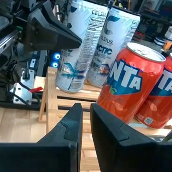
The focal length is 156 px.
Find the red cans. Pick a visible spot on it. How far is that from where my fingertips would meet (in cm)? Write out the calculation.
Where the fingertips would meet: at (89, 111), depth ≈ 10.9 cm
Red cans: at (132, 88), depth ≈ 20.3 cm
Ahead = object depth - fingertip depth = 20.3 - 10.9 = 9.4 cm
Right of the fingertips ≈ 6.6 cm
Down from the fingertips ≈ -1.3 cm
Total distance = sqrt(ahead^2 + right^2 + down^2) = sqrt(9.4^2 + 6.6^2 + (-1.3)^2) = 11.6 cm
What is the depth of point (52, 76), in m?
0.32
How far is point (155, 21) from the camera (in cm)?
484.9
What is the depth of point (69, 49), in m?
0.24
